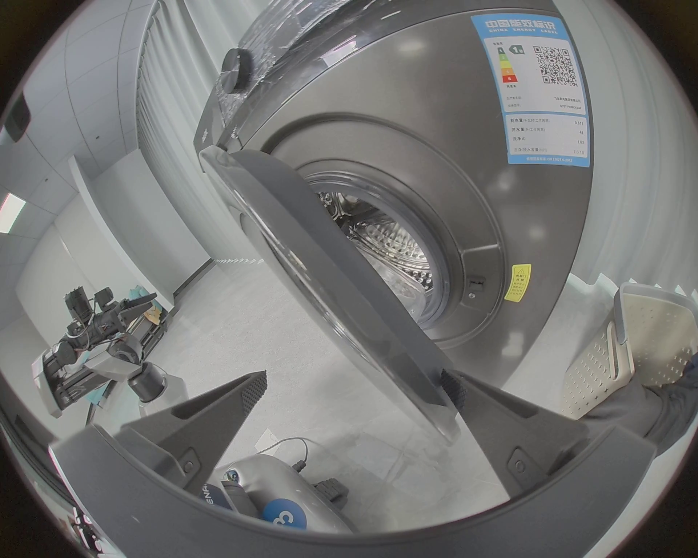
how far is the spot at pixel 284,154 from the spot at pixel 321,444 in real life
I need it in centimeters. 76.0
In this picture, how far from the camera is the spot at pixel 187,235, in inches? 102.6
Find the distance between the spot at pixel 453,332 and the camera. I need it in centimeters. 28.4
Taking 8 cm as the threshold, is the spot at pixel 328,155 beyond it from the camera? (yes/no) Yes
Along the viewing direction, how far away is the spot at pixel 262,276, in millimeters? 1669
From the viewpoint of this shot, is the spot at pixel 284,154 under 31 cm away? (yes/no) Yes
